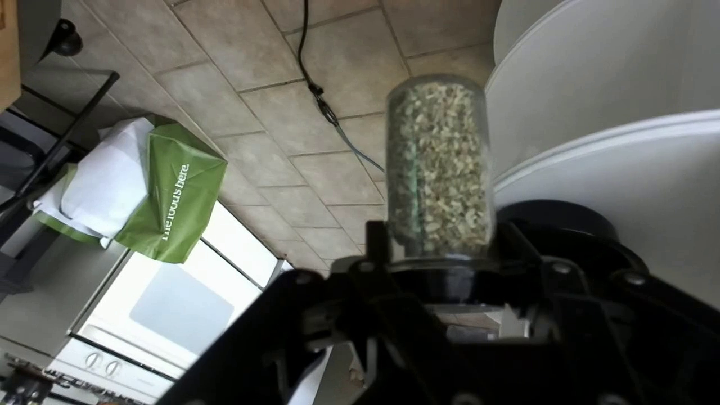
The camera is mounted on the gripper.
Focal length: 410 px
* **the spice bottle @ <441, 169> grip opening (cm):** 3.8
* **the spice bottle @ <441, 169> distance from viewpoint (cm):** 14.0
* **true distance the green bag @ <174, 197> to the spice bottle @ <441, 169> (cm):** 163.9
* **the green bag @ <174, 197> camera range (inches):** 62.8
